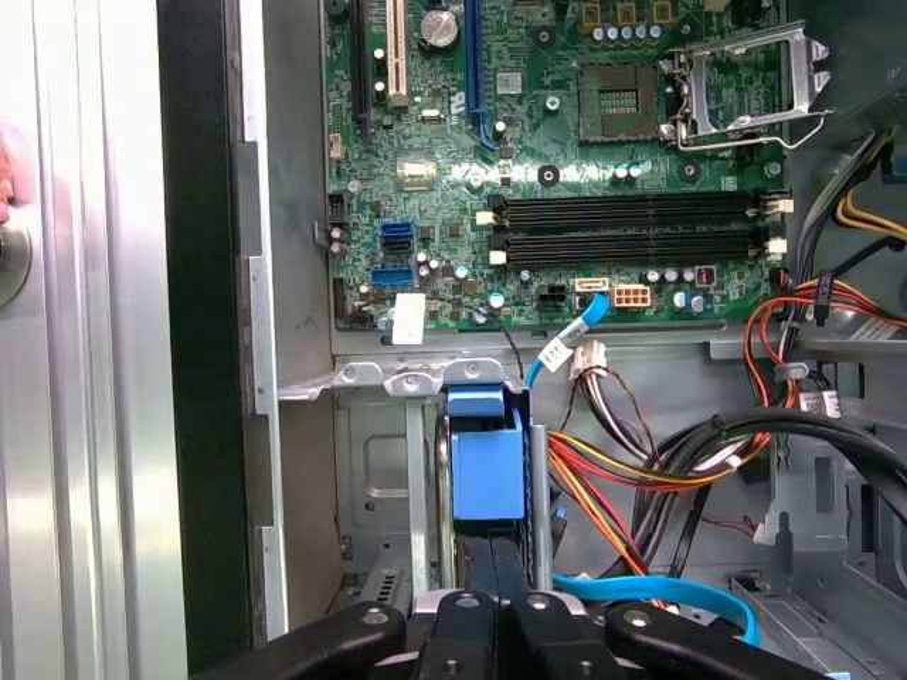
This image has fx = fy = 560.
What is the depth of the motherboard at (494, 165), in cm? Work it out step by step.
Actual size ≈ 24.3 cm
Edges: (329, 165), (782, 165)
Size in the image = 782 − 329 = 453 px
Depth = focal length × actual size ÷ size in the image = 560 × 24.3 ÷ 453 = 30.0 cm
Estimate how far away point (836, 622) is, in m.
0.269
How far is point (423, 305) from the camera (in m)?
0.248
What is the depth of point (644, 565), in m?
0.249
